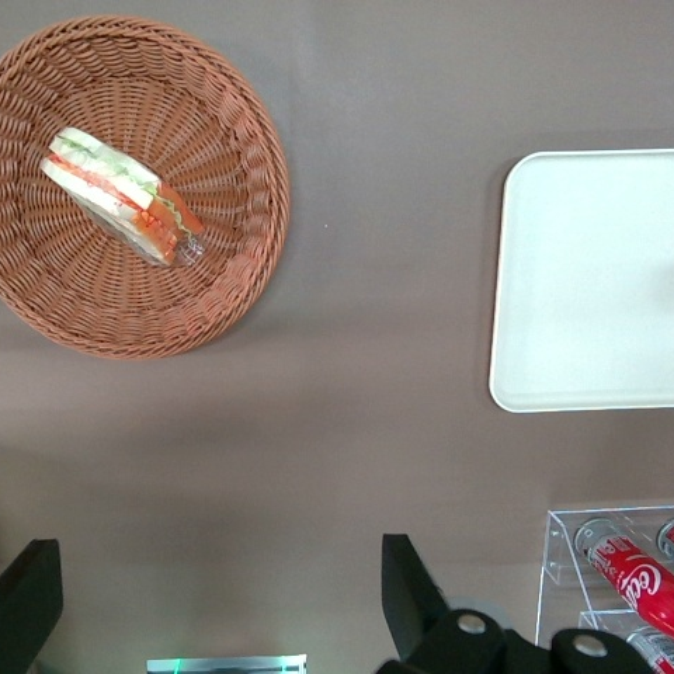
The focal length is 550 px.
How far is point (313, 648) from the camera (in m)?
0.661
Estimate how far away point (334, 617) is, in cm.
65.1
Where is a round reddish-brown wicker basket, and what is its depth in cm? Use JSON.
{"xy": [131, 80], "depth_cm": 49.4}
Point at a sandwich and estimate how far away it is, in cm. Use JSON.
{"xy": [115, 188], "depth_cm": 42.1}
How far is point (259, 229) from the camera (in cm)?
50.3
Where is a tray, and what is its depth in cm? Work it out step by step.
Pixel: (598, 312)
Opposite edges: (596, 152), (596, 407)
Span in pixels = 407 - 152 = 255 px
Physical span ≈ 26.5 cm
Depth = focal length · physical span / span in pixels = 550 · 26.5 / 255 = 57.2 cm
